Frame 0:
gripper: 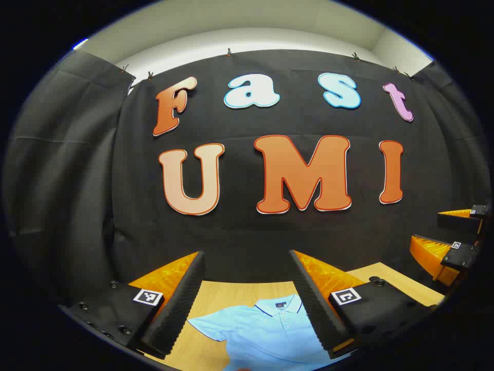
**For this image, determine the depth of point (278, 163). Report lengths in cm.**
60.4

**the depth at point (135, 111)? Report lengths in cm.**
70.8

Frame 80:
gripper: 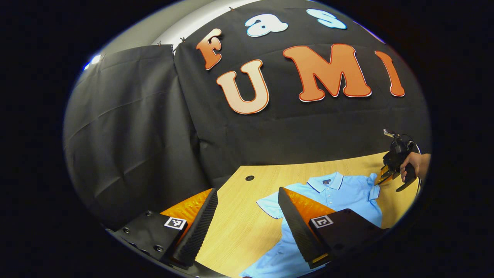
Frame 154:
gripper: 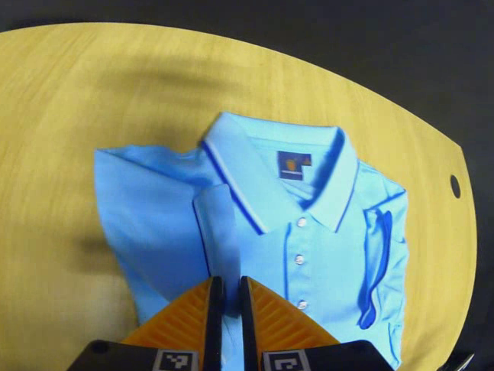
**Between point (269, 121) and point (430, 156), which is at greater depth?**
point (430, 156)

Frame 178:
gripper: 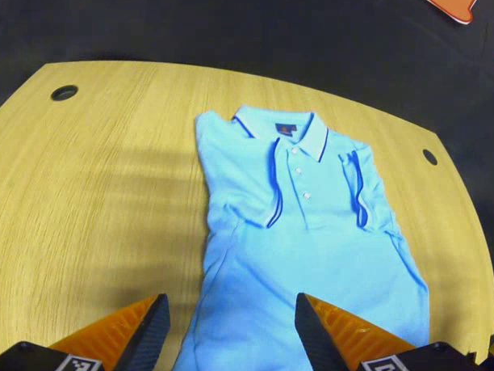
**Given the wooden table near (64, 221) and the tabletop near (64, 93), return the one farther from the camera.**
tabletop

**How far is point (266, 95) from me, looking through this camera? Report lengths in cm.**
51.9

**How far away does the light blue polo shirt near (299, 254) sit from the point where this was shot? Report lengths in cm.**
30.0

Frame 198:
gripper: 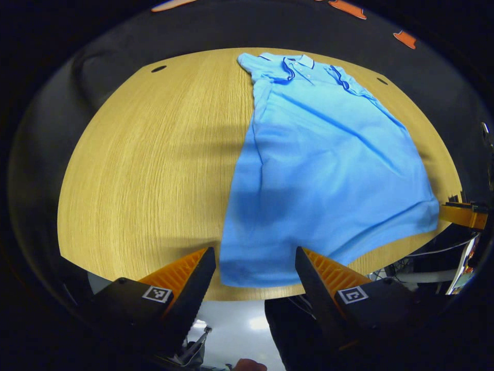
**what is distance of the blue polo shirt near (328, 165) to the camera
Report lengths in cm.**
18.9

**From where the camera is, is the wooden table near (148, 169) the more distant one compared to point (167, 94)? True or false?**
false

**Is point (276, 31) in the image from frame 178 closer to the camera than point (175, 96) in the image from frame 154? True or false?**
false

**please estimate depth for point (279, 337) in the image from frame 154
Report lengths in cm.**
8.1

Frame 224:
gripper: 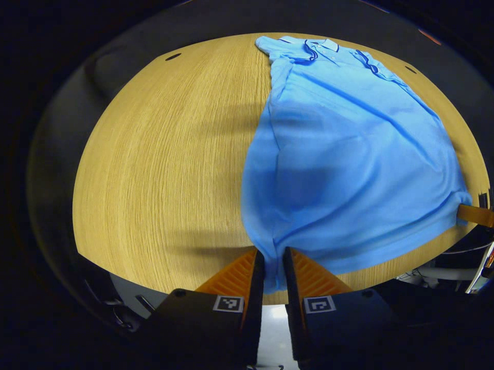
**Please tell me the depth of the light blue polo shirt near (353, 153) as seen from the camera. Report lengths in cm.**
14.1

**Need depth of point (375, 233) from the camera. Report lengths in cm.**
11.6

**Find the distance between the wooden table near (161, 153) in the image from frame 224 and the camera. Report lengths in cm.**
18.6

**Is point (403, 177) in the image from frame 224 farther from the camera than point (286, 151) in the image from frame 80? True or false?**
false

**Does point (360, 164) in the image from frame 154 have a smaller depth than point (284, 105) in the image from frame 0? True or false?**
true

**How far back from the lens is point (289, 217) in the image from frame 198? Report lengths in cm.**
16.6

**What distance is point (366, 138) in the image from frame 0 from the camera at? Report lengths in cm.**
50.9

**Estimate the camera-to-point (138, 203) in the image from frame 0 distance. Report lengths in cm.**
67.0

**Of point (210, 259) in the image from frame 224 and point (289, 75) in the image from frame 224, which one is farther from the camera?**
point (289, 75) in the image from frame 224

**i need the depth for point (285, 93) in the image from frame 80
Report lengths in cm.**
54.7

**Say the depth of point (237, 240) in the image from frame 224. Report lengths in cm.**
14.5

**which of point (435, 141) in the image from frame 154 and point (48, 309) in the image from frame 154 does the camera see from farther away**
point (435, 141) in the image from frame 154

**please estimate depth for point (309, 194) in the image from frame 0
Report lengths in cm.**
58.8

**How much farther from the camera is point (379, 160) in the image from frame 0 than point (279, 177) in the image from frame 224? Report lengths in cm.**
34.4

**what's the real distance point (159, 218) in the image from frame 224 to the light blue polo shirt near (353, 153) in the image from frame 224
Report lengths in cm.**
22.2

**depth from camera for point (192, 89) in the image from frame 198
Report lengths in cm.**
27.4

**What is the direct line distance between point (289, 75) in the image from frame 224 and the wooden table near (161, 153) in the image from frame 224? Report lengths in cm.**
22.1

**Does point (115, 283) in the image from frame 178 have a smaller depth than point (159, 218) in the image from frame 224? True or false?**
false

